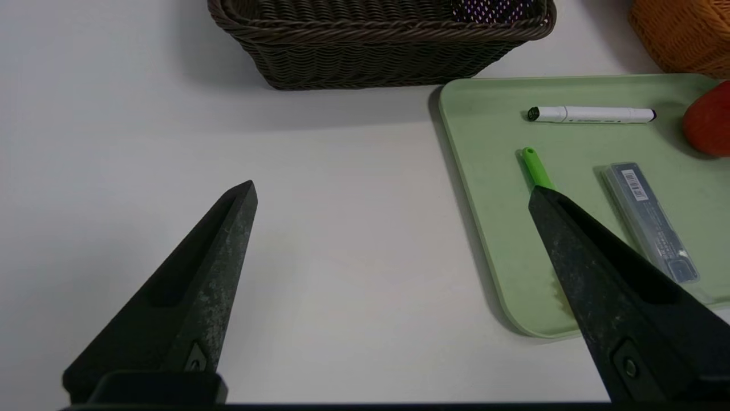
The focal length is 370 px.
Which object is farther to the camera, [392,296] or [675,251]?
[675,251]

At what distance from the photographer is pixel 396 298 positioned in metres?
0.293

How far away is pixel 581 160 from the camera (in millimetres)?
380

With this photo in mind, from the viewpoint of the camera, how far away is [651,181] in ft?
1.248

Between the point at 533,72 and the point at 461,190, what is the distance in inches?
7.94

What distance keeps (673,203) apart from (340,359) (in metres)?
0.368

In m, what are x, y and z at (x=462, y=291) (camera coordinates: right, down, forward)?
(0.081, 0.069, 0.303)

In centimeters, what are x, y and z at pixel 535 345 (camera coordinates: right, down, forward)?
(13.7, 11.0, 29.2)

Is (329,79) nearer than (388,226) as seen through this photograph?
No

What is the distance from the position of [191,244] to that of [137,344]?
3.2cm

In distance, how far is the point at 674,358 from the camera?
0.218ft

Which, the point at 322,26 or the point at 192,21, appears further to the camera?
the point at 192,21

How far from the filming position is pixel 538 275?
0.316 m

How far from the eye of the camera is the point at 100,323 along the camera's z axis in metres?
0.258

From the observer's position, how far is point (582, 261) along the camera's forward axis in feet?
0.317

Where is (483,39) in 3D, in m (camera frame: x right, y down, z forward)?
(0.100, -0.141, 0.305)

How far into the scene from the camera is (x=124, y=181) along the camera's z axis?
307mm

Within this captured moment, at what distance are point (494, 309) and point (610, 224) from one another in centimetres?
15.5

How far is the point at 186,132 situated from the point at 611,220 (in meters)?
0.410

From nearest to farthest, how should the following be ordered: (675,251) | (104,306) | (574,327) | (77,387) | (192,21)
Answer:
(77,387), (104,306), (574,327), (675,251), (192,21)

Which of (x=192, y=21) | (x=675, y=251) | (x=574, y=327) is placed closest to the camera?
(x=574, y=327)

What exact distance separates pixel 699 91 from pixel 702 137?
112mm

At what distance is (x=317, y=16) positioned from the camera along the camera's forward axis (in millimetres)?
416
